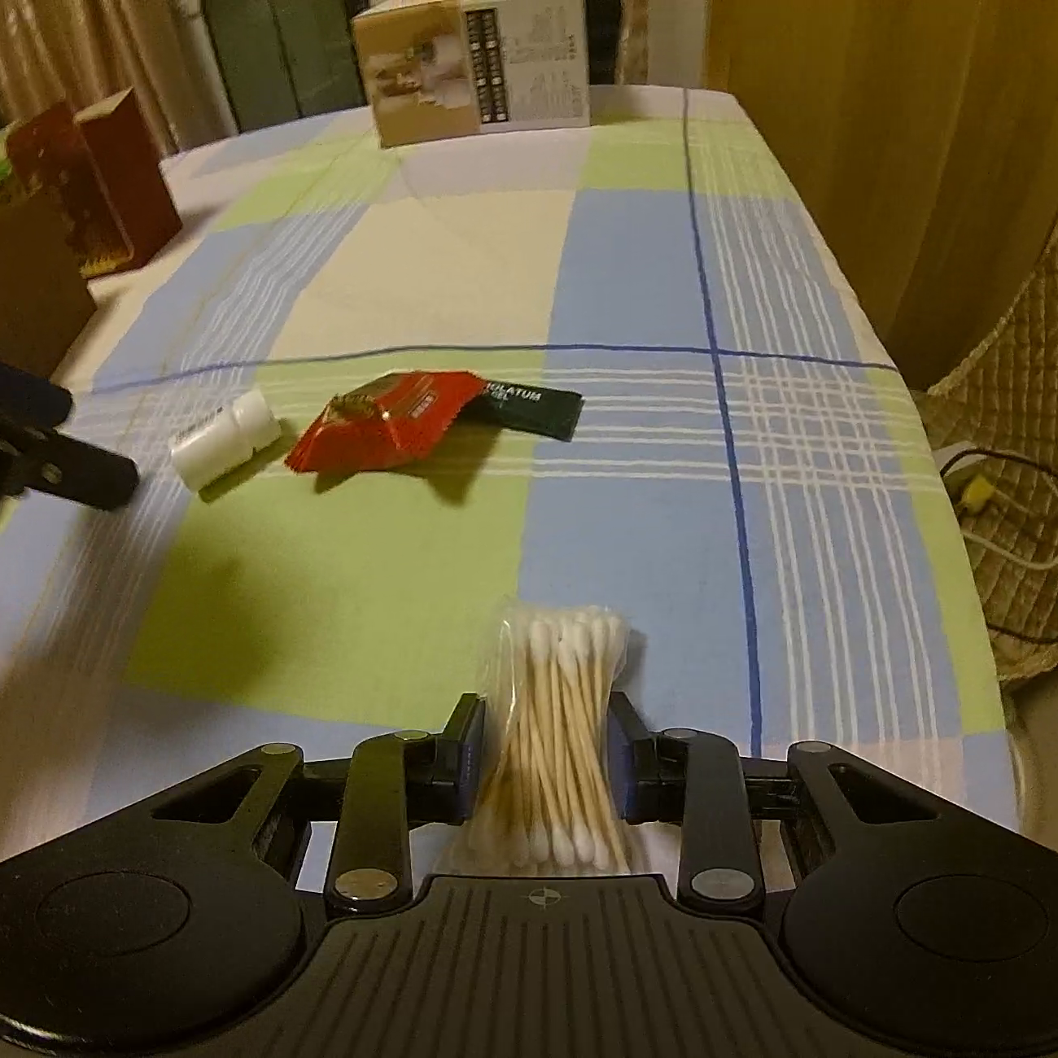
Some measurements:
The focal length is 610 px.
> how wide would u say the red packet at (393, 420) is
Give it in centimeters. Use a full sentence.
The red packet at (393, 420) measures 3.2cm across.
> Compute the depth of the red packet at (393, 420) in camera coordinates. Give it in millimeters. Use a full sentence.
The z-distance from the camera to the red packet at (393, 420) is 194mm.
